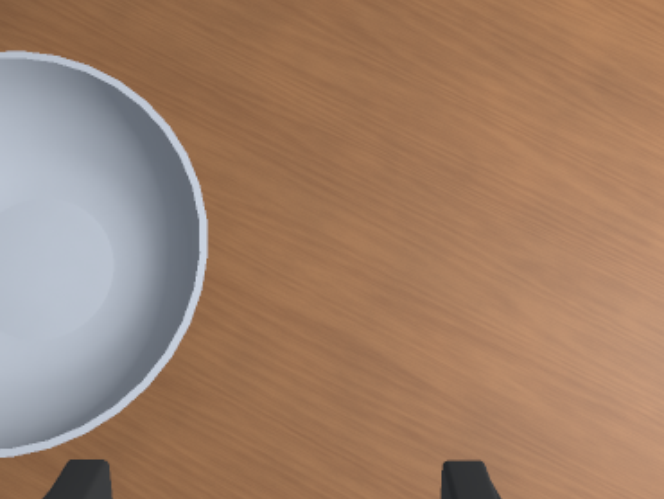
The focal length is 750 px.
Pixel (587, 237) appears at a camera distance of thirty-five centimetres.
The image puts pixel (329, 49) at a depth of thirty-six centimetres.
From pixel (587, 237) to pixel (246, 429) it is eighteen centimetres.
Relative to the camera, pixel (332, 216) sits at a depth of thirty-five centimetres.
Going straight from pixel (584, 383) to pixel (192, 151) covers twenty-one centimetres.
Pixel (246, 429) has a depth from the camera of thirty-two centimetres.
From where the picture was taken, pixel (584, 383) is about thirty-three centimetres away.
In this image, the depth of pixel (192, 151) is roughly thirty-five centimetres.
